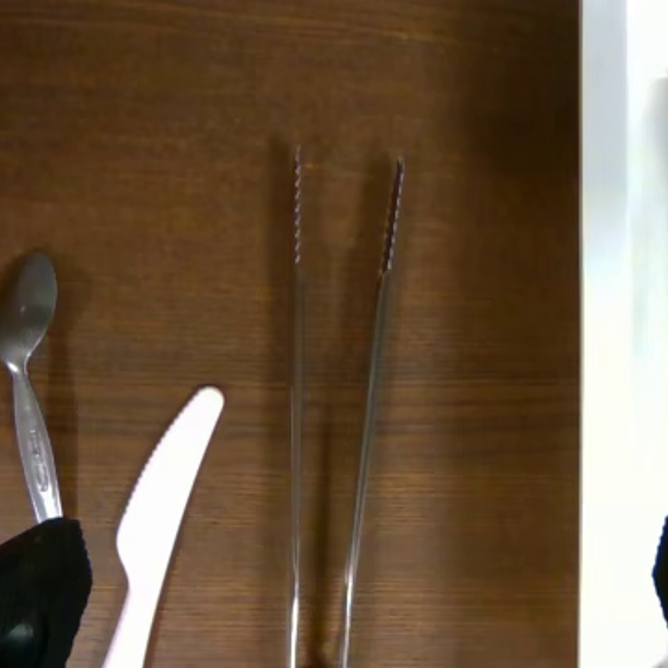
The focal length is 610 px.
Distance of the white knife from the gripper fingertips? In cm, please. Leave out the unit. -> 16.9
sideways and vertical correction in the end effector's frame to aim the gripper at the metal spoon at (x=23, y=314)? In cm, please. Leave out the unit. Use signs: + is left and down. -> [13.7, 2.3]
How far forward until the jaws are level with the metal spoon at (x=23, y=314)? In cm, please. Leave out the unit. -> 14.2
